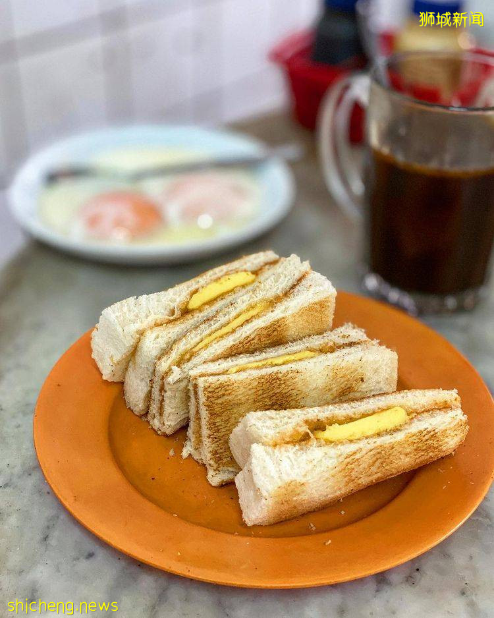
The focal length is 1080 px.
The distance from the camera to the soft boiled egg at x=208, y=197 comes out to seventy centimetres.
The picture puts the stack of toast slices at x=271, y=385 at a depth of forty-nine centimetres.
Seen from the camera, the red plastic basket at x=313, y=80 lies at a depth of seventy-eight centimetres.
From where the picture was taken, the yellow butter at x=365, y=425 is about forty-eight centimetres away.
